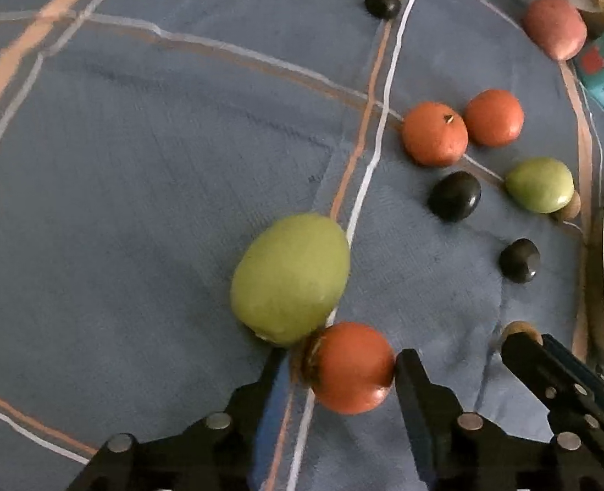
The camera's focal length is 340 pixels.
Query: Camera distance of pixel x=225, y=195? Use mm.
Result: 144 mm
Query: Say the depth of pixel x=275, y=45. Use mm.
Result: 166 mm
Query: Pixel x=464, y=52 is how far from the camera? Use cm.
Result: 20.7 cm
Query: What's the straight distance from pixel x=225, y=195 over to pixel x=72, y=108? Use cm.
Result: 9.8 cm
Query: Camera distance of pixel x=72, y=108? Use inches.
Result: 5.2 in
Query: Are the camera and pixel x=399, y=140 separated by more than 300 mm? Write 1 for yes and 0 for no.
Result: 0
